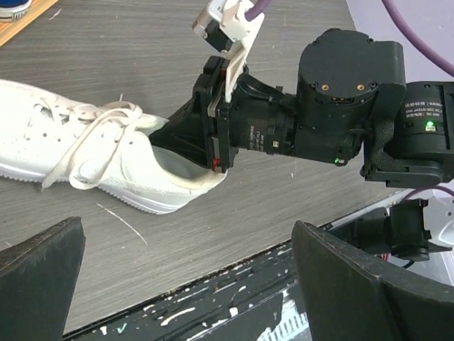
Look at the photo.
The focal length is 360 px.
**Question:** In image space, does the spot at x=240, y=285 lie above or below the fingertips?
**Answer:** below

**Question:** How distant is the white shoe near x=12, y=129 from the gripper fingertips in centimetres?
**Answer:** 25.8 centimetres

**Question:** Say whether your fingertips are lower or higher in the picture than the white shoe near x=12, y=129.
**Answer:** lower

